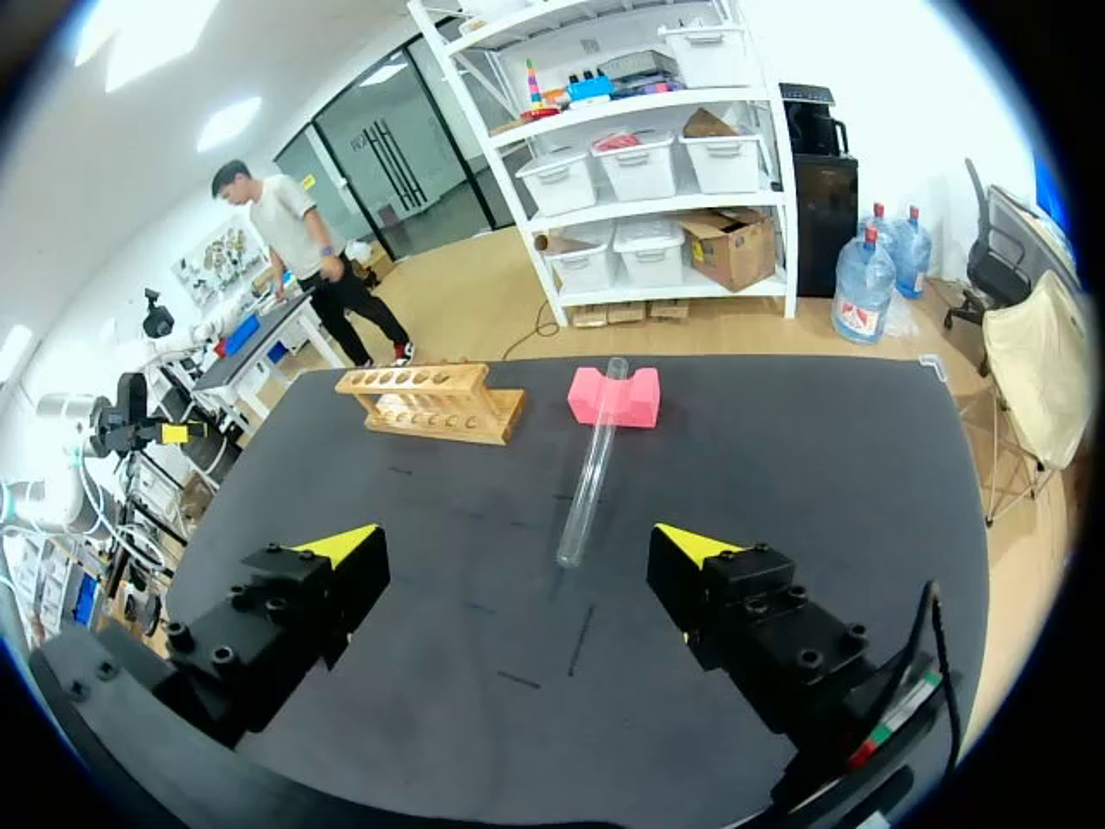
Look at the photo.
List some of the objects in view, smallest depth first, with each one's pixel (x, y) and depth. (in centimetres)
1. pink foam block: [636, 401]; 31.1 cm
2. wooden test tube rack: [437, 401]; 42.3 cm
3. white plastic storage bin: [722, 164]; 94.8 cm
4. white plastic storage bin: [643, 171]; 109.6 cm
5. white metal shelf: [688, 197]; 110.9 cm
6. brown cardboard box: [736, 247]; 116.2 cm
7. white plastic storage bin: [558, 182]; 125.0 cm
8. white plastic storage bin: [650, 249]; 135.7 cm
9. white metal shelf: [694, 285]; 141.0 cm
10. white plastic storage bin: [594, 268]; 155.2 cm

